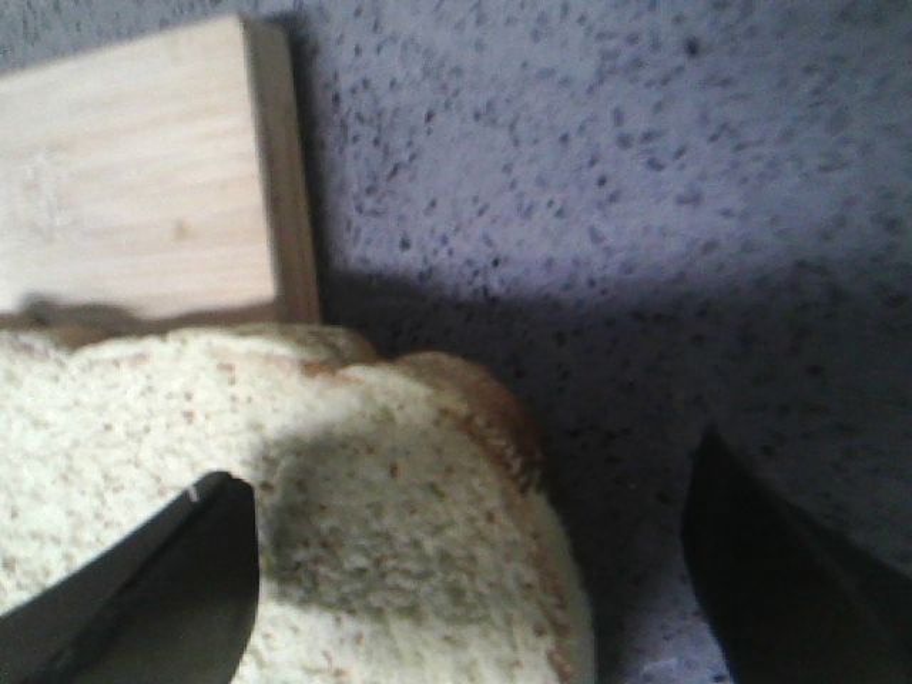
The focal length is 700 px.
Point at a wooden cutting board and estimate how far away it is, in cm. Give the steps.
Position in the image: (153, 205)
Opposite edges: (156, 35), (159, 320)
Size in the image = √((159 − 156)² + (320 − 35)²) = 285 px
Actual size ≈ 6.3 cm
Distance from the camera = focal length × actual size ÷ size in the image = 700 × 6.3 ÷ 285 = 15.5 cm
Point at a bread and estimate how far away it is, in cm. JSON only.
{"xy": [416, 563], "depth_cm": 12.5}
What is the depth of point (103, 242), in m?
0.168
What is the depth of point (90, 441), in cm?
15.4
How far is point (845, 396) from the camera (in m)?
0.127
